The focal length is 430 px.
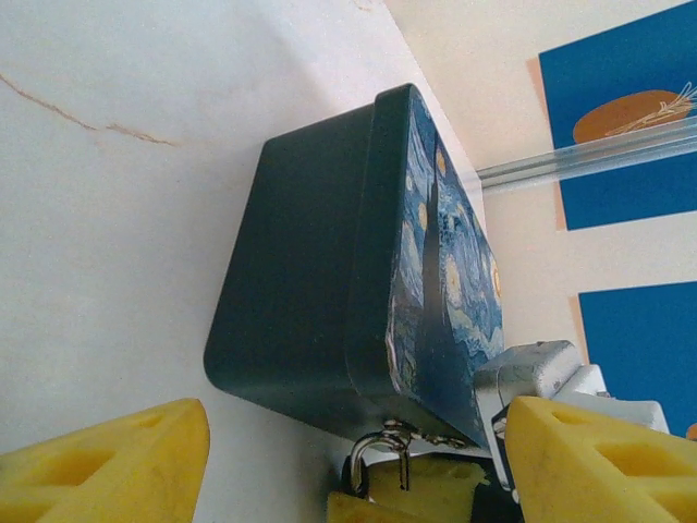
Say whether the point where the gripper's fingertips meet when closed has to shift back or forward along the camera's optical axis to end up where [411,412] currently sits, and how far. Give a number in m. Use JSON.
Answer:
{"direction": "forward", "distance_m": 0.045}

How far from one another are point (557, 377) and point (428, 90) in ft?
1.522

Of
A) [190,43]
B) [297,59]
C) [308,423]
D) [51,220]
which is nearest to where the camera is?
[51,220]

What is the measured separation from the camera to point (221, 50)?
190 mm

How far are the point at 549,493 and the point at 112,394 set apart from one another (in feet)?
0.377

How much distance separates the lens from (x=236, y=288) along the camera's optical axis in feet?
0.534

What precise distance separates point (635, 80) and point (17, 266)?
71.5 centimetres

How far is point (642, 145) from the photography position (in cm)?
69.9

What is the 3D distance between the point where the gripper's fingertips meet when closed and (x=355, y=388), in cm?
2.7

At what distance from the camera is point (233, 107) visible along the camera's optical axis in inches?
7.53

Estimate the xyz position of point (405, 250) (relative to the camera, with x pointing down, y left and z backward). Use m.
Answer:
(-0.003, -0.018, -0.137)

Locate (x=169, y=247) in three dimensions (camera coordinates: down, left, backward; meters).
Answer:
(-0.004, 0.063, -0.149)

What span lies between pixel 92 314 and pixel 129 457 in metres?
0.068

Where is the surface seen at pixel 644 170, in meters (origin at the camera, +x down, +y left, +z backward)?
(-0.148, -0.492, -0.708)

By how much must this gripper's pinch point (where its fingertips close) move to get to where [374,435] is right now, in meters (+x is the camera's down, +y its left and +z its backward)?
(0.043, -0.009, -0.095)

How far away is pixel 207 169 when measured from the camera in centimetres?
17.1

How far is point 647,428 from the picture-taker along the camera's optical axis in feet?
0.241

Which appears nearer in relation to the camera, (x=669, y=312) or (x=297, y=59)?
(x=297, y=59)

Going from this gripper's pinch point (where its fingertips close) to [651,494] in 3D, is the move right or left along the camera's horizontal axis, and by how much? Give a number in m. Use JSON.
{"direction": "right", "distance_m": 0.039}

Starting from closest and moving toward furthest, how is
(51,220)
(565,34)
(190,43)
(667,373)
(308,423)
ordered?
(51,220) → (190,43) → (308,423) → (565,34) → (667,373)

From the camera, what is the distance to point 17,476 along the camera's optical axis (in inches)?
2.45

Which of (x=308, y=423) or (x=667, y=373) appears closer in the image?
(x=308, y=423)

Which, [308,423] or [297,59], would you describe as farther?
[297,59]

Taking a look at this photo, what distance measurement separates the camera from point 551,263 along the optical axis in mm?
736

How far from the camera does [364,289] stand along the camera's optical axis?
12.7 centimetres

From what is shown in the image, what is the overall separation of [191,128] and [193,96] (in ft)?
0.047

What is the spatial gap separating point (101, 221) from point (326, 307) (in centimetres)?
7.3
